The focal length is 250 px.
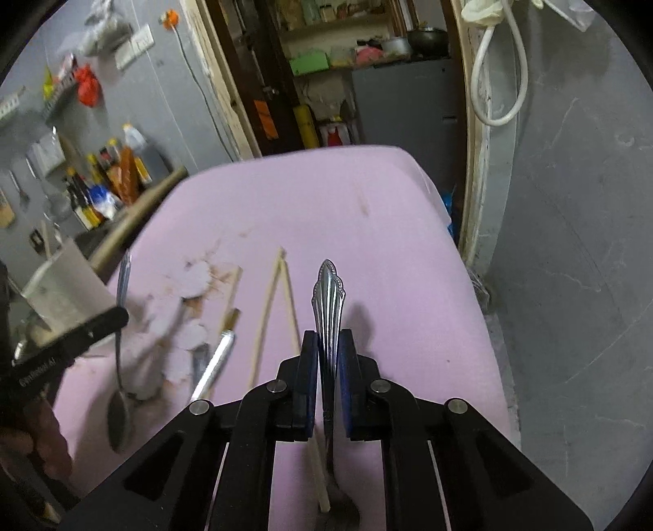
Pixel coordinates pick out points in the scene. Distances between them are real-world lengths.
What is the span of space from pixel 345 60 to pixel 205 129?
4.426 feet

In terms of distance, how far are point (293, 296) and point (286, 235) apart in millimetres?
83

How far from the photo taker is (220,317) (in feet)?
0.667

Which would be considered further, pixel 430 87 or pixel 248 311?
pixel 430 87

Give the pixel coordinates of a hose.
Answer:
[523, 76]

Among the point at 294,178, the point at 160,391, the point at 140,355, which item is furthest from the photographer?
the point at 294,178

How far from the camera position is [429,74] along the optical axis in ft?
2.296

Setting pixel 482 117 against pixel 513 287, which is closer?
pixel 482 117

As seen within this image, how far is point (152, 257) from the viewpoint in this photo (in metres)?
0.311

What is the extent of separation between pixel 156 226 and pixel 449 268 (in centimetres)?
45.5

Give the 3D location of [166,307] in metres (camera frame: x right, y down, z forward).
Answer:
(-0.169, 0.037, 0.230)

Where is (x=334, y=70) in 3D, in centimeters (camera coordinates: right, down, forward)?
(7.4, -146.8, 139.0)

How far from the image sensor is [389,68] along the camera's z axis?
2.311 feet

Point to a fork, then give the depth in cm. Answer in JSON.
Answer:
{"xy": [328, 293], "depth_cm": 11.9}

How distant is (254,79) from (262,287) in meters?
1.336

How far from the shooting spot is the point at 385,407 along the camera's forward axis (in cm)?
6.7

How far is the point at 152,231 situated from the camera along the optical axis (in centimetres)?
37.0

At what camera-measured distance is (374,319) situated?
164mm

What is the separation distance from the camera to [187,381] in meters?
0.166
